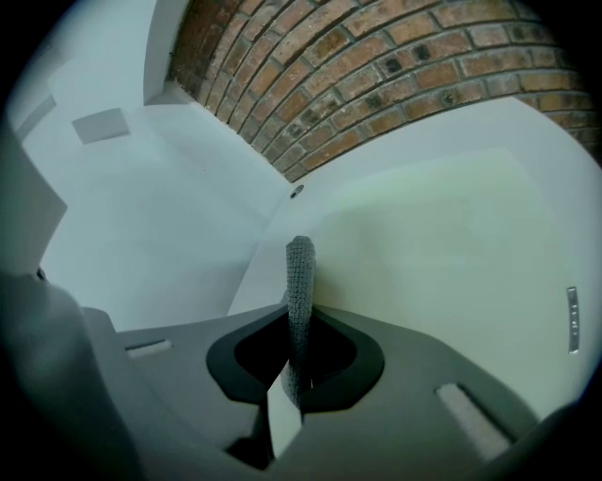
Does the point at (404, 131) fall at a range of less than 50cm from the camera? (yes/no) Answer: yes
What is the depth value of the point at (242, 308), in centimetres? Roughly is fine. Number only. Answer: 33
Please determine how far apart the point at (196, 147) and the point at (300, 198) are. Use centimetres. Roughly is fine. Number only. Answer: 41
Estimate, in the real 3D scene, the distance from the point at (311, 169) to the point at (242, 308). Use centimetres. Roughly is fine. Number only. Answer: 51
